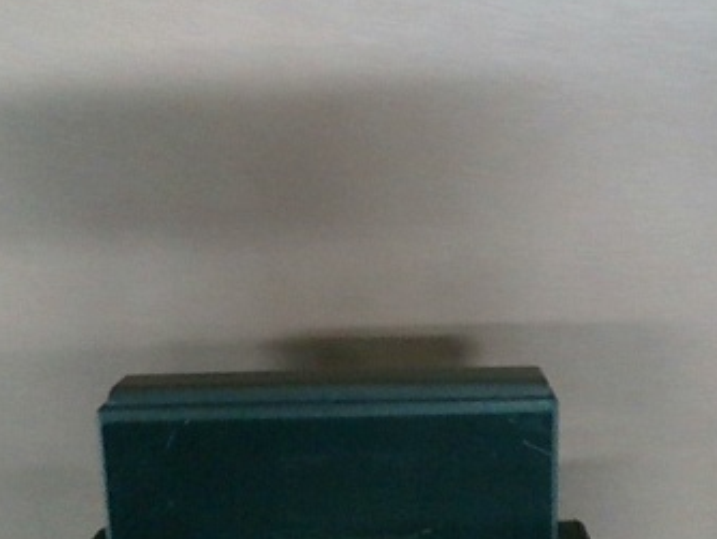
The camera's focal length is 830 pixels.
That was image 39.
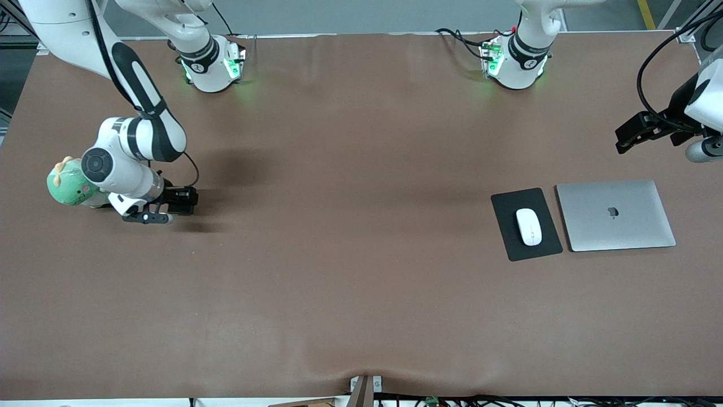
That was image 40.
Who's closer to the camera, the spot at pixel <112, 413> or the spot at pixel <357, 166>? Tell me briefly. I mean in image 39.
The spot at pixel <112, 413>.

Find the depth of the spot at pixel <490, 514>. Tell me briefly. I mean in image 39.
Depth: 12.7 centimetres.

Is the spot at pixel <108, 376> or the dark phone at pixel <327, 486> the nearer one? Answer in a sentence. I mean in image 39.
The dark phone at pixel <327, 486> is closer.

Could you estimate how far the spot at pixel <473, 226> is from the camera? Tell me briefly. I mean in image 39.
Roughly 15.5 centimetres.

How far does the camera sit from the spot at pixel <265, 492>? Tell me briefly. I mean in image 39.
Looks like 12.7 centimetres.

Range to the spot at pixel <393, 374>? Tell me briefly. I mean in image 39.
About 13.4 centimetres.

